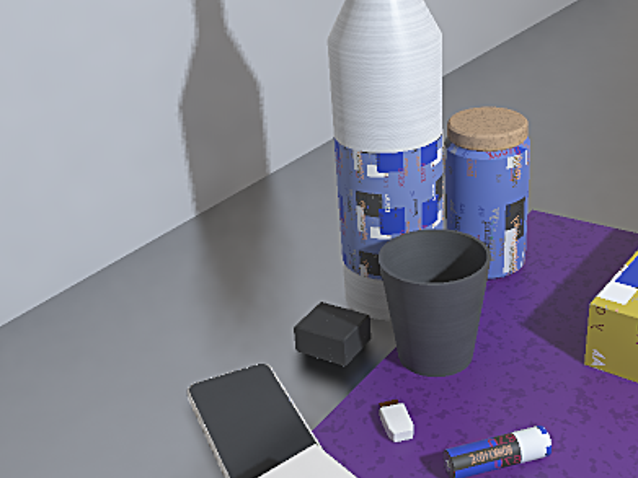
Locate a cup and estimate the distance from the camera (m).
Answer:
[438,309], 0.651 m

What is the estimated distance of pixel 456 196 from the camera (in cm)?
77.8

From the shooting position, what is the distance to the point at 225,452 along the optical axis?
624 mm

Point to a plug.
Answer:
[395, 420]

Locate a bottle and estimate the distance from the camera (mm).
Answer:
[384, 115], 680 mm

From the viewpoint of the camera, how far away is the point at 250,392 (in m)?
0.68

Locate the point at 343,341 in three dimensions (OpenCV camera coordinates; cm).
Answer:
(1.9, 8.0, 70.4)

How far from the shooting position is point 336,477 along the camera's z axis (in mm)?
547

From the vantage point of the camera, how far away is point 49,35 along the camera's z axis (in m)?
0.77

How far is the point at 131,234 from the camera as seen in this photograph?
2.963ft

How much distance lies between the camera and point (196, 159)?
94.9 cm

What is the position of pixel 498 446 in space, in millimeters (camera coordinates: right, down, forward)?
(118, 137, 591)

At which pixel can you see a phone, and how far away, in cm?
[248, 423], 65.0 cm

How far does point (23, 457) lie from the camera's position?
0.65 metres
